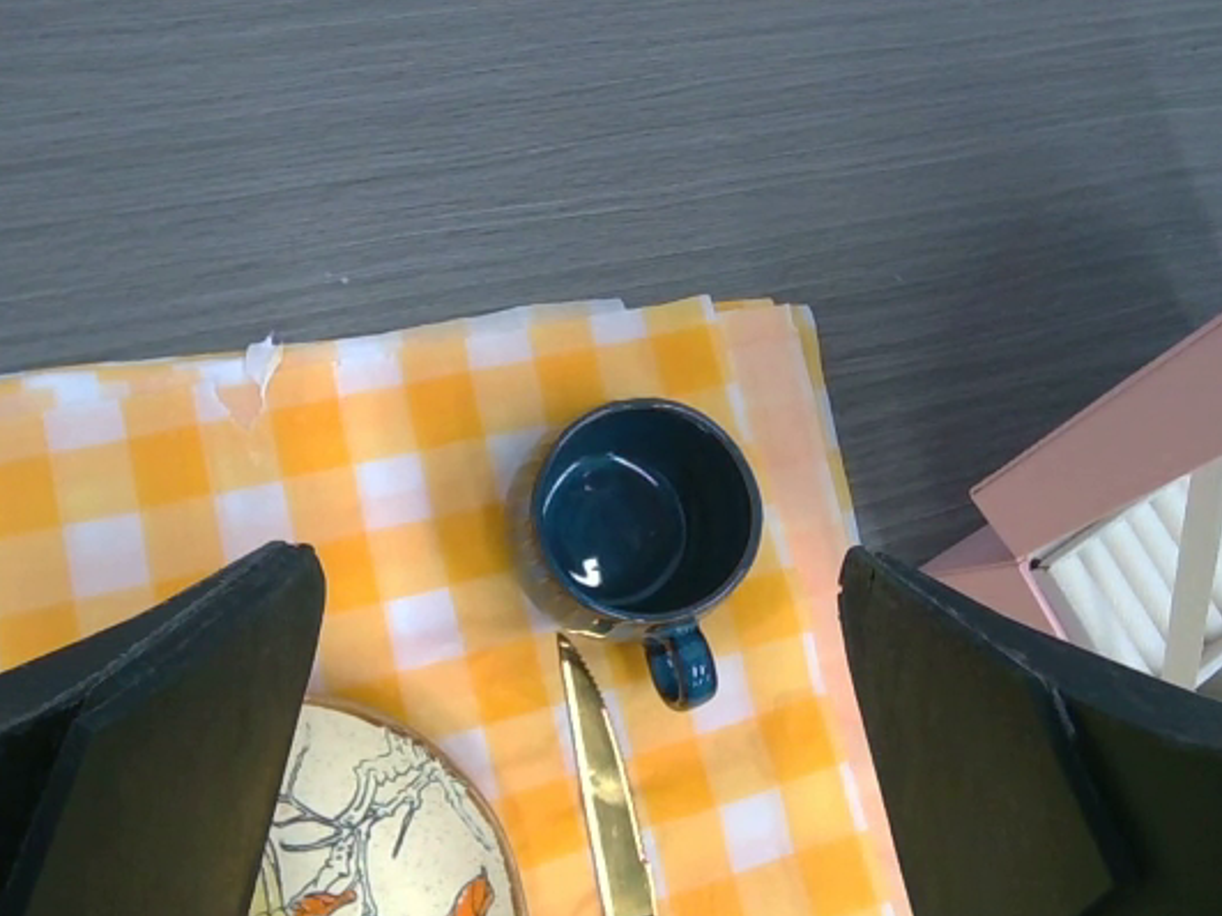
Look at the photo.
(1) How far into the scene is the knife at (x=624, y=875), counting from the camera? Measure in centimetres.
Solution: 32.1 centimetres
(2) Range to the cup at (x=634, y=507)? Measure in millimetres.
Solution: 348 millimetres
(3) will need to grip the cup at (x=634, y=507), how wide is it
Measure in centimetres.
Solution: 7.6 centimetres
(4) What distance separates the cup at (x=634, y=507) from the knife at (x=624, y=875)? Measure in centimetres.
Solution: 13.3 centimetres
